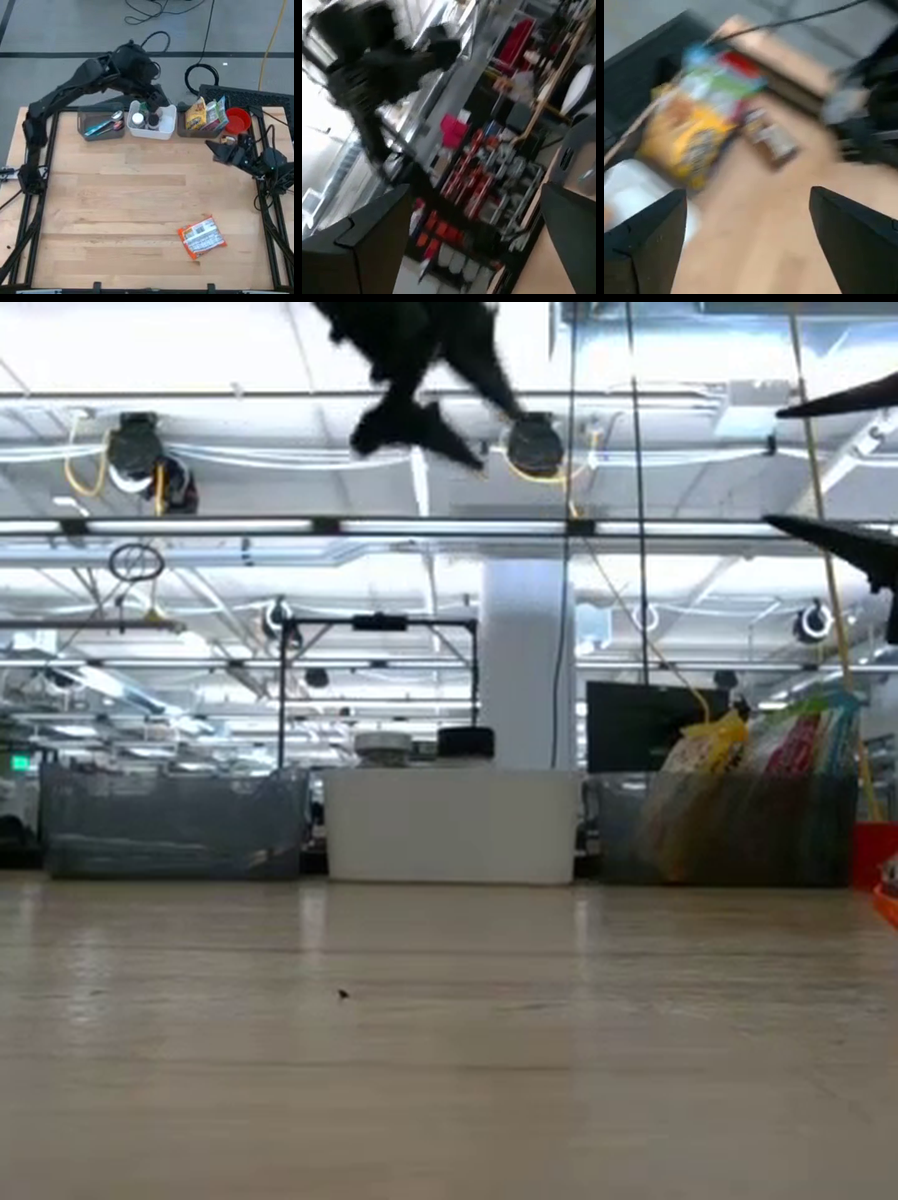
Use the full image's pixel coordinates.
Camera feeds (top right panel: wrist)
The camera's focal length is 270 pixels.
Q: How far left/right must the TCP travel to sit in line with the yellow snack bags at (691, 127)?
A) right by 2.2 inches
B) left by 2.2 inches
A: B) left by 2.2 inches
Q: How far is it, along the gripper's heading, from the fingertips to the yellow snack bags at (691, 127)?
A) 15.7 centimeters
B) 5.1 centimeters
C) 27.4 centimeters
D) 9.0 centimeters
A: C) 27.4 centimeters
